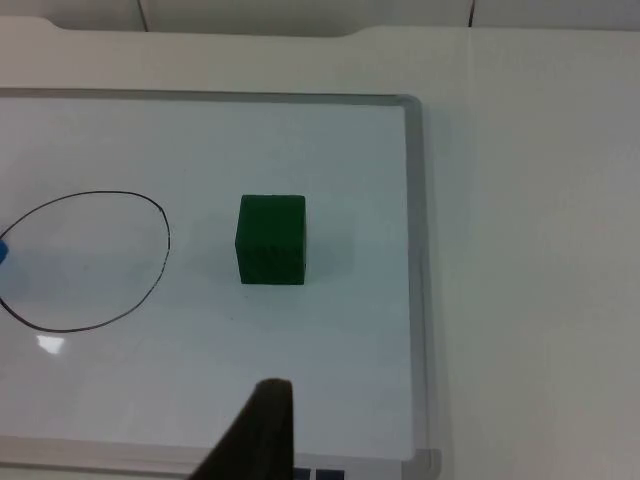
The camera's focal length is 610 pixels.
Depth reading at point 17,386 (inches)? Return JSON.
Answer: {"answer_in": 16.8}
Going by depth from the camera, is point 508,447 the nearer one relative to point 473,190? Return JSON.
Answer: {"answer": true}
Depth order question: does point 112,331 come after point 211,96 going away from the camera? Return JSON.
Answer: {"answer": false}
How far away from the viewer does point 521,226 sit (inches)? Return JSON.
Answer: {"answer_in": 20.0}
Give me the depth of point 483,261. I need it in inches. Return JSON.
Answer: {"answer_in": 19.1}
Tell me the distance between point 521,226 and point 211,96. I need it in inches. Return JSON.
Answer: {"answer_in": 13.3}
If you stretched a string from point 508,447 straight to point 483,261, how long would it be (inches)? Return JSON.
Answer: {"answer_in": 6.0}
